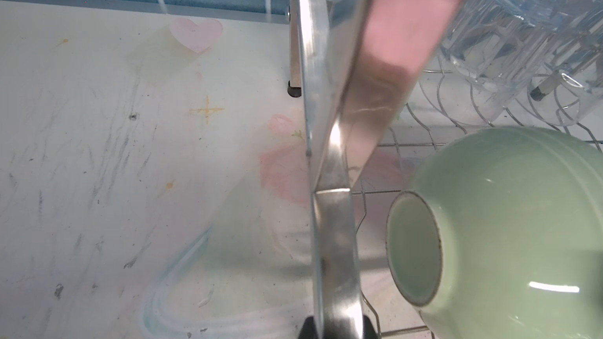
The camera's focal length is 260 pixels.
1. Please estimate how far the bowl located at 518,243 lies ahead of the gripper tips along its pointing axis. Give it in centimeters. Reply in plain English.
The bowl located at 518,243 is 0.9 centimeters ahead.
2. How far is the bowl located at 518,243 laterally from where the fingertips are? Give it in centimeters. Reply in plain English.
About 6.4 centimeters to the right, I think.
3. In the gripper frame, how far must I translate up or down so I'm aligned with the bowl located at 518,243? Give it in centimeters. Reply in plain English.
I'd say 2.7 centimeters up.
